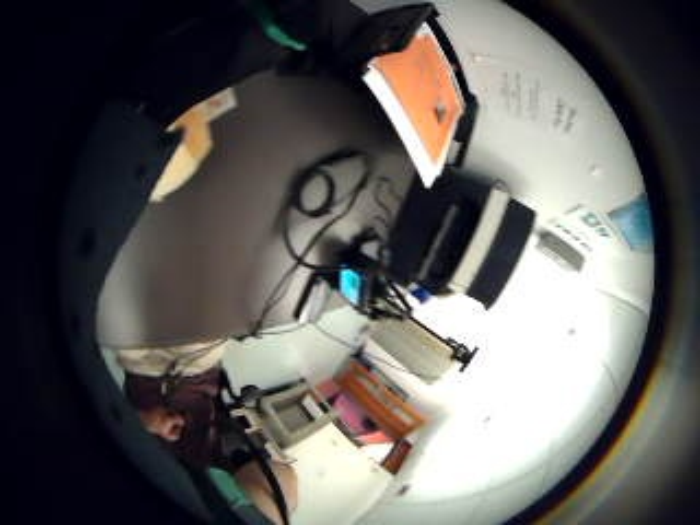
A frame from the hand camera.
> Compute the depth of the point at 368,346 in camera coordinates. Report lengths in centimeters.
328.1 centimeters
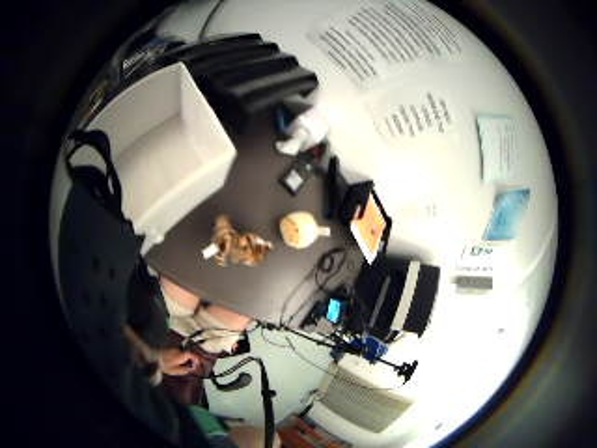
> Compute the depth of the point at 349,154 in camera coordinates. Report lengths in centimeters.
58.0 centimeters
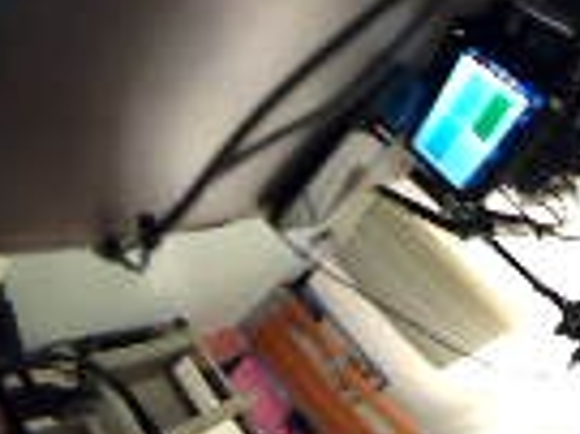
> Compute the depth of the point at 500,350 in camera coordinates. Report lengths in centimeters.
235.1 centimeters
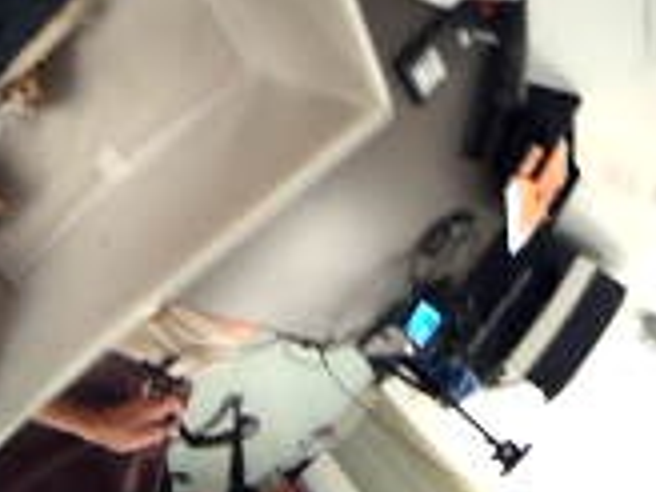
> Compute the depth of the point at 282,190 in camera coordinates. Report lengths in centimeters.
12.6 centimeters
